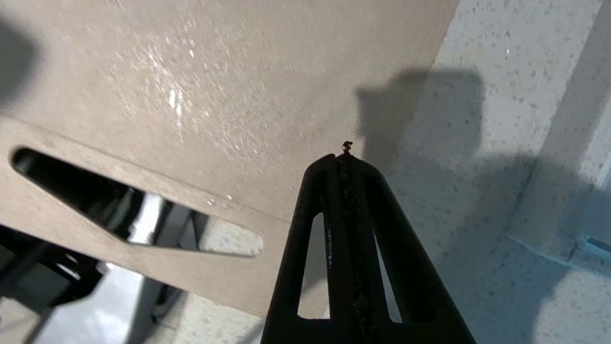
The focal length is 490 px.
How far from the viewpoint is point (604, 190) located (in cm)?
25.2

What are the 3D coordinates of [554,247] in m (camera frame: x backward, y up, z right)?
(-0.262, -0.040, 0.133)

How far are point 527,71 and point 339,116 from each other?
0.376 feet

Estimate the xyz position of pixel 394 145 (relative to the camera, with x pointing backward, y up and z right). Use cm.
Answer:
(-29.6, 1.5, 5.3)

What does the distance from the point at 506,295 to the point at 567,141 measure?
10.6cm

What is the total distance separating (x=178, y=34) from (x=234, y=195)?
97 millimetres

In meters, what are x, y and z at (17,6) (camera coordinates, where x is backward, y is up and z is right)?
(-0.275, 0.093, -0.162)

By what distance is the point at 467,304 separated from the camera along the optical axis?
1.027 ft

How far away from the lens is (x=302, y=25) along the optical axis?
283 mm

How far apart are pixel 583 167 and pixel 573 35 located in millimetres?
87

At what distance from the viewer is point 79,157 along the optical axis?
0.28 m

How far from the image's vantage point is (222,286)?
0.960 feet

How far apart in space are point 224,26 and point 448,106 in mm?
139

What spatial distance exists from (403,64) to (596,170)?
0.12 m

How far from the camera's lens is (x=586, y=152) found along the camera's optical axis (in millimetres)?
255

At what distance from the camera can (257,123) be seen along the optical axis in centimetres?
28.8

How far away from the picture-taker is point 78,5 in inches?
10.87

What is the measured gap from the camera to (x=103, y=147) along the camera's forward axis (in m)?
0.28
